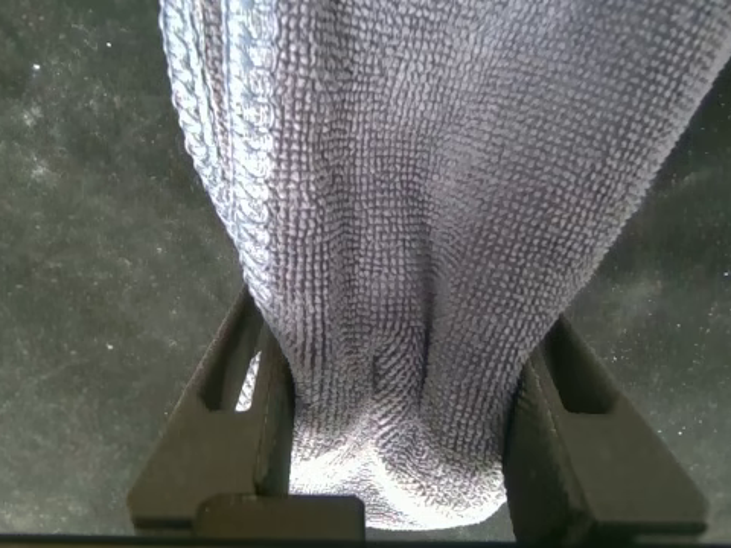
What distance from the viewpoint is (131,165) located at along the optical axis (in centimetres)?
9.0

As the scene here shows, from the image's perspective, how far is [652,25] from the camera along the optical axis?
7.3 centimetres

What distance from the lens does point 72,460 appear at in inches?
5.66

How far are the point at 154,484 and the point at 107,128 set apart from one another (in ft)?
0.198

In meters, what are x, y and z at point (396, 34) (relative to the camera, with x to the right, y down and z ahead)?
(0.005, -0.037, 0.078)

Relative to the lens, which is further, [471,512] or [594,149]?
[471,512]

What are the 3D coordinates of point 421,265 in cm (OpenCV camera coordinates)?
(1.0, -0.2, 9.3)

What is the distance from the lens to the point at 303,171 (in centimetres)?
8.0

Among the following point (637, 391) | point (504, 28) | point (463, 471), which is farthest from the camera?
point (637, 391)

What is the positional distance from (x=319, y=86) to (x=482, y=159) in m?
0.029

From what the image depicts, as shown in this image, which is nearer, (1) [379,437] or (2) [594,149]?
(2) [594,149]

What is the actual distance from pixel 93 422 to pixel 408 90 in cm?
12.0

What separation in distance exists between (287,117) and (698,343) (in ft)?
0.354

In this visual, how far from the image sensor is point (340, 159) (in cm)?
8.2

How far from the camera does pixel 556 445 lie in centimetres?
7.5

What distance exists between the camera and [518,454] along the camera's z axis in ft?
0.289

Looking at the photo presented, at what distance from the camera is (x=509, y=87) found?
80 mm

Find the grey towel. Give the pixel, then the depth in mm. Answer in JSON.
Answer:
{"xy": [442, 154], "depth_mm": 87}
